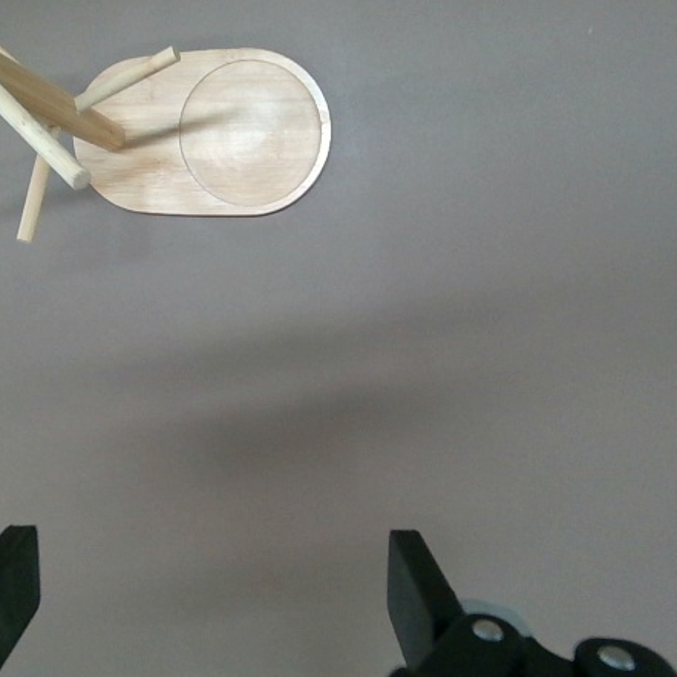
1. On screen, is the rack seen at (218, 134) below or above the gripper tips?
above
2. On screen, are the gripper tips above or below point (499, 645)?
above
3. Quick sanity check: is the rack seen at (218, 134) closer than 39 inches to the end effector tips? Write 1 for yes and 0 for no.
1
